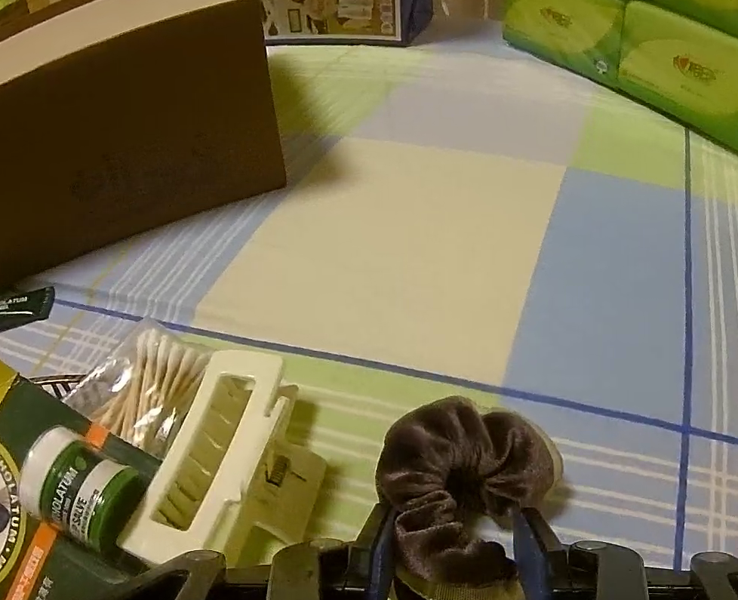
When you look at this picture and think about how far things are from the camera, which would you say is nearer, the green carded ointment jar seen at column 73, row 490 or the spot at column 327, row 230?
the green carded ointment jar seen at column 73, row 490
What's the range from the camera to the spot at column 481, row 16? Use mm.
542 millimeters
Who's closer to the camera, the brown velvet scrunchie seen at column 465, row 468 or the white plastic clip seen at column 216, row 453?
the brown velvet scrunchie
